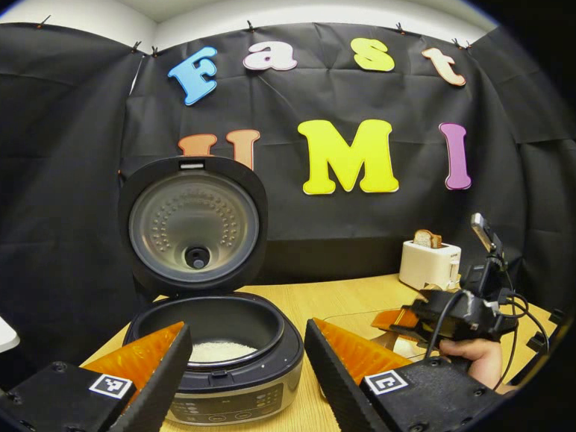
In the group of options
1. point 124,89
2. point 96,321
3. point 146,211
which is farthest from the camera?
point 124,89

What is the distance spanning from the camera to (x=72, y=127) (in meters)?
0.54

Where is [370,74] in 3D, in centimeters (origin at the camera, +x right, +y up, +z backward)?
(34.9, 62.3, -73.3)

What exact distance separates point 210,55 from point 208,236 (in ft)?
3.21

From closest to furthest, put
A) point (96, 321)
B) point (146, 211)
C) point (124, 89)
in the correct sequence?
point (146, 211), point (96, 321), point (124, 89)

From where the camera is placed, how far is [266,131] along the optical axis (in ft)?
2.58

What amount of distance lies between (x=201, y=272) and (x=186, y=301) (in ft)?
0.19

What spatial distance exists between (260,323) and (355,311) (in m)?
0.35

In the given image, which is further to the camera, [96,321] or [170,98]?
[170,98]

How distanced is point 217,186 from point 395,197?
0.66 metres

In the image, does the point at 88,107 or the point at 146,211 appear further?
the point at 88,107

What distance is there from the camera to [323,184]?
78.3 centimetres

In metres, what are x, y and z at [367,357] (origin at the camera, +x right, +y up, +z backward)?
(0.040, -0.073, -0.088)

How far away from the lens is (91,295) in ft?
1.93

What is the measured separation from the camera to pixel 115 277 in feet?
2.27

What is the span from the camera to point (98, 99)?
62.1 cm

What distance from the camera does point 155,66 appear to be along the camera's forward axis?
787mm

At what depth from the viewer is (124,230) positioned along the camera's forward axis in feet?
0.85

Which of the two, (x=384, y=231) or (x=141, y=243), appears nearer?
(x=141, y=243)

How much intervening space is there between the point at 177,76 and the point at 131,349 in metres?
1.12

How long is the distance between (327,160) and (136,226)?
651 millimetres

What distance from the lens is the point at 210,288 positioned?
332mm

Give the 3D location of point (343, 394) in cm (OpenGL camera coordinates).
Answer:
(2.6, -7.9, -6.7)
